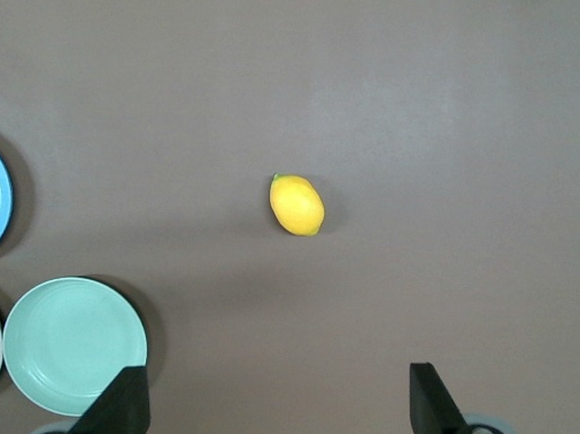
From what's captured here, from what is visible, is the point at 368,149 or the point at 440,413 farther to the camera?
the point at 368,149

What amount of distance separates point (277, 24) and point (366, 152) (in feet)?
0.67

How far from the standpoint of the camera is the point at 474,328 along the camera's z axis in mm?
616

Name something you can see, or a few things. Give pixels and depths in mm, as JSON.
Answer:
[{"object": "lemon", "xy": [295, 204], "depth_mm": 559}]

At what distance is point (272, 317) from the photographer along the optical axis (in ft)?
2.06

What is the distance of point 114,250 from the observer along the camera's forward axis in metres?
0.63

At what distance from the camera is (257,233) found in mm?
616

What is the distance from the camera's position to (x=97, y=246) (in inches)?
24.76

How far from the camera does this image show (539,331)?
0.61 metres

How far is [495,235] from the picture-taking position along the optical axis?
59.9cm

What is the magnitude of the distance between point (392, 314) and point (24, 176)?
0.54 m

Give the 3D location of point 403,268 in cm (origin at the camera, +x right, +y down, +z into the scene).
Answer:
(15.8, 7.1, 61.2)

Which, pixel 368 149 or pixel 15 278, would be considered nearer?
pixel 368 149

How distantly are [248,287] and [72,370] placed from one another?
0.907 ft

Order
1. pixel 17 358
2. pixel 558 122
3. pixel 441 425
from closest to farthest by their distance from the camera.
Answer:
1. pixel 441 425
2. pixel 558 122
3. pixel 17 358

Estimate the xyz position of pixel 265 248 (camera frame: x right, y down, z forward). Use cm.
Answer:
(-3.3, 4.3, 61.9)

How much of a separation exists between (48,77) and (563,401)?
0.85 m

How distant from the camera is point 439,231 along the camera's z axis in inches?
23.73
